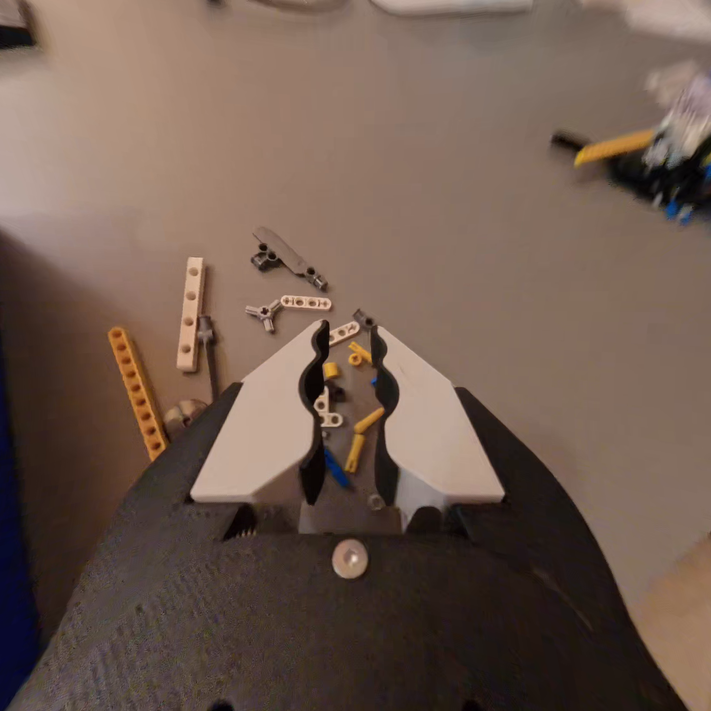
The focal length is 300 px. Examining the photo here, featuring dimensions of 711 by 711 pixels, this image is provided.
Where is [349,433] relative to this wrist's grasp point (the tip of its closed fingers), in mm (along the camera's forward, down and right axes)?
(21, 60, -4)

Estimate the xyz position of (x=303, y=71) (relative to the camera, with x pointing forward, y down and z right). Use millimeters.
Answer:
(257, -245, -45)

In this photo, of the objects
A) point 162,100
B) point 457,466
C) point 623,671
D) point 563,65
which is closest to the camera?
point 623,671

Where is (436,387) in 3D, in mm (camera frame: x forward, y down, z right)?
(94, 10, 25)

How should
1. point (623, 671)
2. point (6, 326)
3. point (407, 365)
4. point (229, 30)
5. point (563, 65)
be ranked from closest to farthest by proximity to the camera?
point (623, 671) < point (407, 365) < point (6, 326) < point (229, 30) < point (563, 65)

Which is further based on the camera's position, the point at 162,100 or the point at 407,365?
the point at 162,100

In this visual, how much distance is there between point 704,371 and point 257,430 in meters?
0.339

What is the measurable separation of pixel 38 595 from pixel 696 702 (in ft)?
1.284

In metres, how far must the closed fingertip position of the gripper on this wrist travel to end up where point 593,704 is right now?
0.133

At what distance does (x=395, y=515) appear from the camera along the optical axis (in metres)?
0.164

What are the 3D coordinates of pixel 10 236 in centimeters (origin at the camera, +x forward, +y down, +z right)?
(17.2, -6.8, -19.9)

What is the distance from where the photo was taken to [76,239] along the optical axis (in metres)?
0.178

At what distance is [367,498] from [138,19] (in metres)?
0.400

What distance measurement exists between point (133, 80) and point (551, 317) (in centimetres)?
35.8

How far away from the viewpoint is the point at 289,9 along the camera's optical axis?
0.274m

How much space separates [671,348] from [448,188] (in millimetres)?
218

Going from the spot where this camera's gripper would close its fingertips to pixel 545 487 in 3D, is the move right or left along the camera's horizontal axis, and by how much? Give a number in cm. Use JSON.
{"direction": "right", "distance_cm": 4.2}

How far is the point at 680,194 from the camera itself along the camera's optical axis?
278 millimetres

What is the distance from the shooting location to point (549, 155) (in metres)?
0.282

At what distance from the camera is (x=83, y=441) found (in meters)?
0.149

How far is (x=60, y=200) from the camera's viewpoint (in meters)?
0.184

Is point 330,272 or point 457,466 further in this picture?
point 330,272

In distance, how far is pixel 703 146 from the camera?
0.826 ft

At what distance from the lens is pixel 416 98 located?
27.3cm

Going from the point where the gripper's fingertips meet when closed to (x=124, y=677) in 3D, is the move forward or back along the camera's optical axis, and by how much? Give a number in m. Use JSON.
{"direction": "back", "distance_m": 0.114}

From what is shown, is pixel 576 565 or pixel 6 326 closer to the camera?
pixel 576 565

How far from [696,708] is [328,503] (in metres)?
0.286
